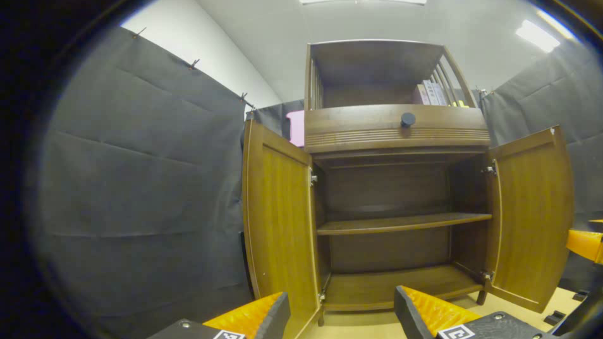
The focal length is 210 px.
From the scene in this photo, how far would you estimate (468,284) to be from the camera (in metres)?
0.417

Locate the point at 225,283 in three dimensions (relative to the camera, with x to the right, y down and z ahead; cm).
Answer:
(-54.2, 82.5, 107.5)

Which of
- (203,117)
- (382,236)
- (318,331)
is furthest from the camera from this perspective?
(203,117)

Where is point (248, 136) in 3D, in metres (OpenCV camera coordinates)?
(-0.089, -0.062, 0.326)

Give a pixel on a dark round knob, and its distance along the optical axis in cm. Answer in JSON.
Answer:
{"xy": [408, 119], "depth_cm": 49.9}

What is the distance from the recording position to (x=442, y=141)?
19.15 inches

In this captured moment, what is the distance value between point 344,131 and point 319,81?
0.544 m

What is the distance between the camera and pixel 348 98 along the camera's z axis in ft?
3.343

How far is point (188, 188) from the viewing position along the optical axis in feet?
3.488

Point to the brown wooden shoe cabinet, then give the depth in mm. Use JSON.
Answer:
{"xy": [397, 141], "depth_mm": 528}

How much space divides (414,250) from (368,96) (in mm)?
937

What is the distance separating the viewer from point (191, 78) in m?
1.147

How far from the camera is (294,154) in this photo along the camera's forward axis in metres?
0.499

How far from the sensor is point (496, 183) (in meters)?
0.394

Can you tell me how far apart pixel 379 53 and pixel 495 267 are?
1.100 meters

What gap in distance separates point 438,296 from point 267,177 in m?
0.692

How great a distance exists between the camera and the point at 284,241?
0.408m

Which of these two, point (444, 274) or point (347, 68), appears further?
point (347, 68)
